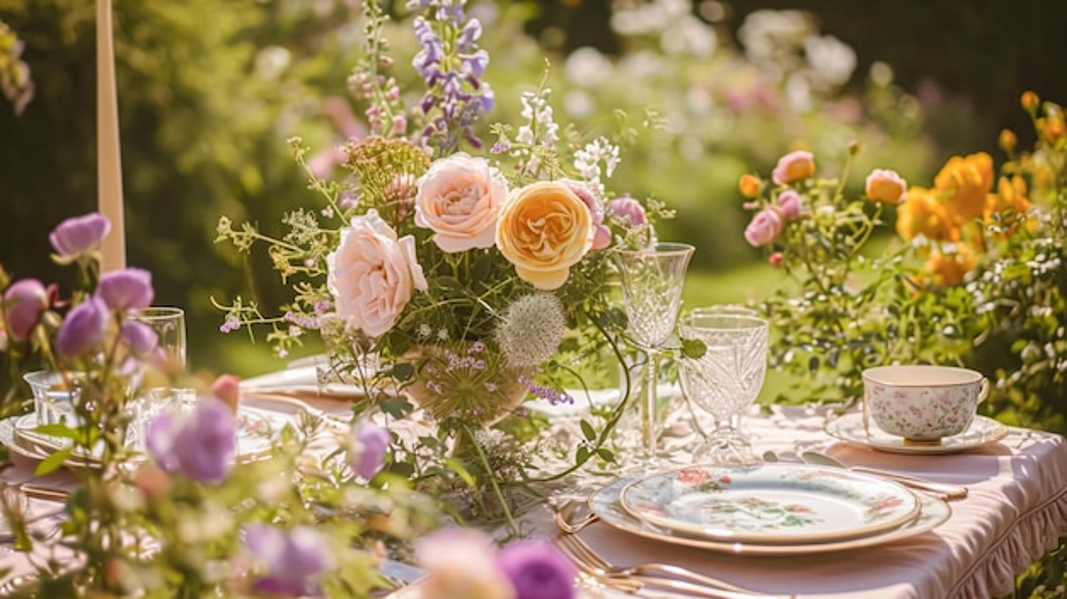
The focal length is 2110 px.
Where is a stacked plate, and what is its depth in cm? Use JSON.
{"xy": [767, 509], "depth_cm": 162.1}
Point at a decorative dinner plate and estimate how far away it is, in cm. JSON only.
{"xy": [646, 529], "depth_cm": 156.4}
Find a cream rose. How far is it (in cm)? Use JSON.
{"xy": [374, 275], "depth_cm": 166.8}
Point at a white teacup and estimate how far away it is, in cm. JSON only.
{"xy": [922, 400], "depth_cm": 180.8}
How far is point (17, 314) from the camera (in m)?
1.268
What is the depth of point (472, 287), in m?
1.743
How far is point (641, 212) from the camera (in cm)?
183.8
